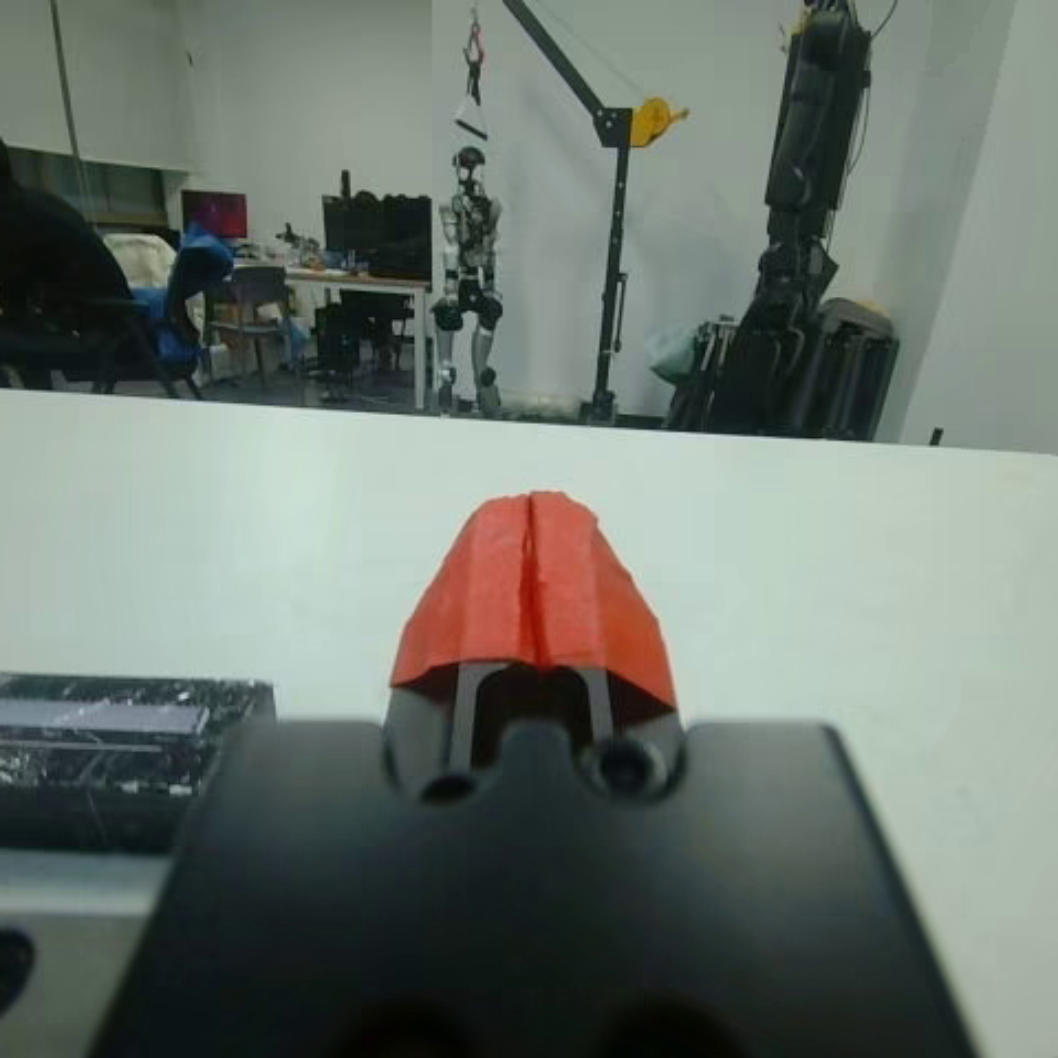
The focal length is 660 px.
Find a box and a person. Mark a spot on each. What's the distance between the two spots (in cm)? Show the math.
Box: at (16, 790), depth ≈ 18.1 cm
Person: at (16, 252), depth ≈ 214.5 cm
Difference in the image plane ≈ 190.0 cm
Depth difference = 214.5 - 18.1 = 196.4 cm
Total distance = √(difference in the image plane² + depth difference²) = √(190.0² + 196.4²) = 273.3 cm
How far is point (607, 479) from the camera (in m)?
0.555
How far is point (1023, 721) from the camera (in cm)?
28.8
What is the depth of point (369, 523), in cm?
43.3
